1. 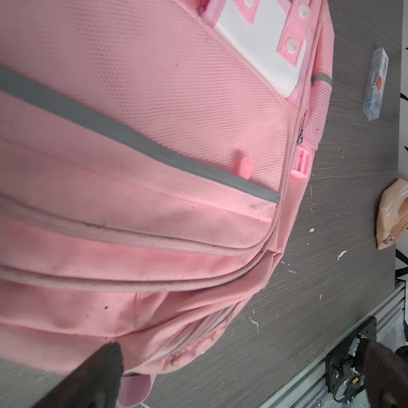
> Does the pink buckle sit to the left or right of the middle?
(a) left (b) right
b
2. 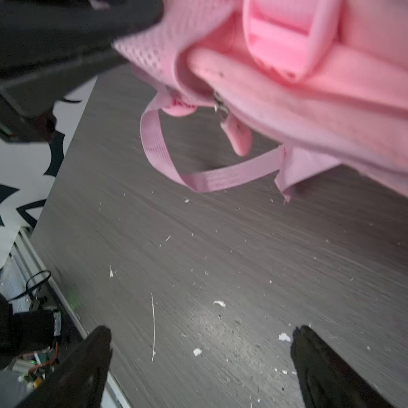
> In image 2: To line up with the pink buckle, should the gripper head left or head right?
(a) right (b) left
a
